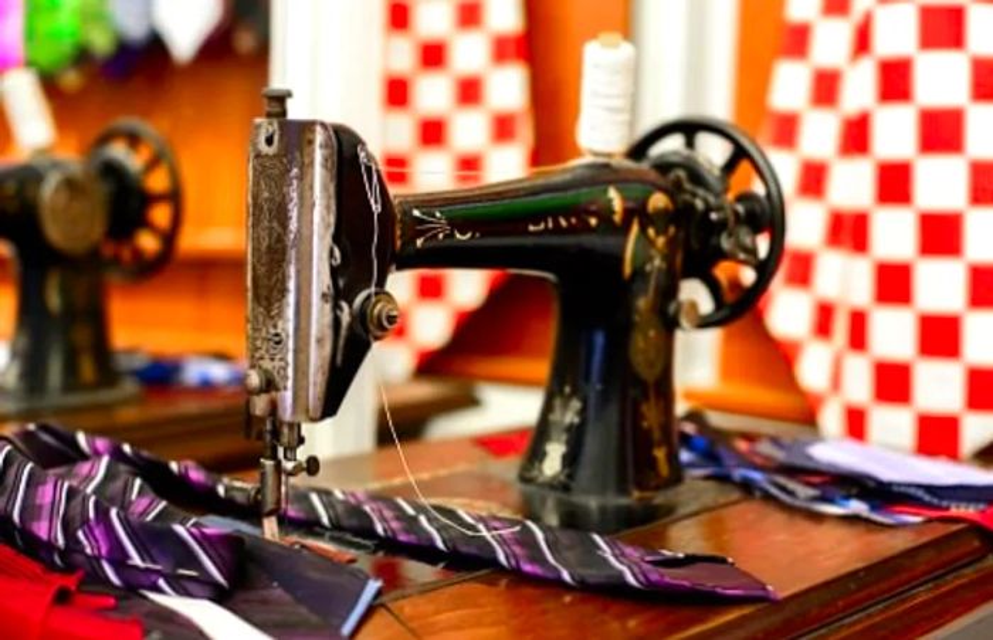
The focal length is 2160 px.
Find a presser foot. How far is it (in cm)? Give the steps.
Pixel: (280, 471)
Endpoints: (267, 538), (288, 423)
Apparent span = sqrt((288 - 267)^2 + (538 - 423)^2) = 117 px
True span ≈ 6.0 cm
Depth = focal length * true span / apparent span = 2160 * 6.0 / 117 = 110.8 cm
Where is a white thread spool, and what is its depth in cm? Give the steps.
Pixel: (606, 95)
Endpoints: (602, 153), (610, 33)
Apparent span = sqrt((610 - 602)^2 + (153 - 33)^2) = 120 px
True span ≈ 7.5 cm
Depth = focal length * true span / apparent span = 2160 * 7.5 / 120 = 135.0 cm
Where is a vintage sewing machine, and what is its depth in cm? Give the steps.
Pixel: (519, 230)
Endpoints: (251, 277), (753, 302)
Apparent span = sqrt((753 - 251)^2 + (302 - 277)^2) = 503 px
True span ≈ 30.1 cm
Depth = focal length * true span / apparent span = 2160 * 30.1 / 503 = 129.3 cm
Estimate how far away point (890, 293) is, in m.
1.562
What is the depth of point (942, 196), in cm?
154.3
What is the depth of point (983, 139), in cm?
153.5
